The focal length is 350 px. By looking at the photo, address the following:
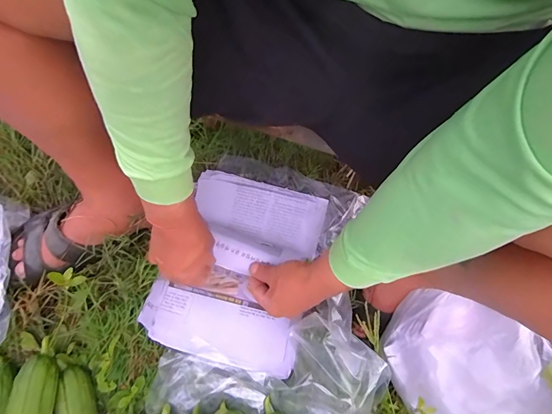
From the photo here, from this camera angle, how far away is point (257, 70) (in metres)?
0.343

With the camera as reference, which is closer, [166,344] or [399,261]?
[399,261]

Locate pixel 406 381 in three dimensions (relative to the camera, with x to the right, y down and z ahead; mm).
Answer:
(179, 238, 475)

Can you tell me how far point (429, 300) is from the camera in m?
0.467

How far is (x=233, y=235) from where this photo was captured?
1.773 ft

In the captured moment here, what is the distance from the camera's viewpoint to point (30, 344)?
52.5cm

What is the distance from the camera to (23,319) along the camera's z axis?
1.724ft

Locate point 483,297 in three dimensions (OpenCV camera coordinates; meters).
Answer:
(0.217, 0.095, 0.365)

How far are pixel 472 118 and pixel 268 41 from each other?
197mm

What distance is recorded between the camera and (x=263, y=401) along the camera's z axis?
51.2 centimetres

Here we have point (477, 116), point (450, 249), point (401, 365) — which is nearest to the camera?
point (477, 116)

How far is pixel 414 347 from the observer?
0.449 metres

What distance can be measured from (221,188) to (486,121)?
0.413 m

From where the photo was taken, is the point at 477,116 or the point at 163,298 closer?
the point at 477,116

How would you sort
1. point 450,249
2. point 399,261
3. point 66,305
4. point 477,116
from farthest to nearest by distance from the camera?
point 66,305 → point 399,261 → point 450,249 → point 477,116

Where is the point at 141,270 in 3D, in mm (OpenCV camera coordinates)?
(-199, 94, 517)

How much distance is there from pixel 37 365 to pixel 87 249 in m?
0.162

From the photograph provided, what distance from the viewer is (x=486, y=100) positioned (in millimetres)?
225

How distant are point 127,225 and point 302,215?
11.03 inches

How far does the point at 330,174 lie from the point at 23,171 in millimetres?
518

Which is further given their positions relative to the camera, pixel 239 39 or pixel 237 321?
pixel 237 321

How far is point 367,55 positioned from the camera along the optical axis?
0.321m

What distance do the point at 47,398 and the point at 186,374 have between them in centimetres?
17.7
